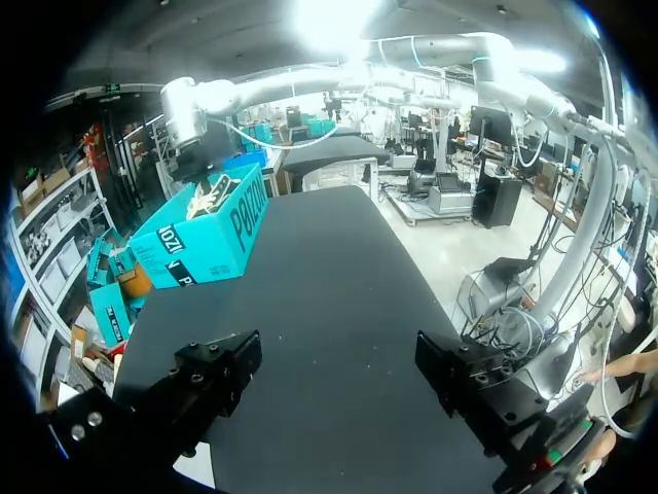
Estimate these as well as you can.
Find the depth of pixel (413, 116). (in inches) Answer: 115.2 in
Which one is more in the foreground, pixel (208, 323) or pixel (507, 277)? Answer: pixel (208, 323)
Give an estimate of the distance between the shoebox at (206, 242) and pixel (484, 234). (in inches) Answer: 83.3 in
Give me the range from the camera to the shoebox at (206, 242). (in inches) Answer: 14.7 in
Pixel (413, 116) to pixel (204, 125), how far in inches? Answer: 141.1 in
Checking: how far is pixel (484, 234) from my camera right now in inches? Answer: 66.4 in
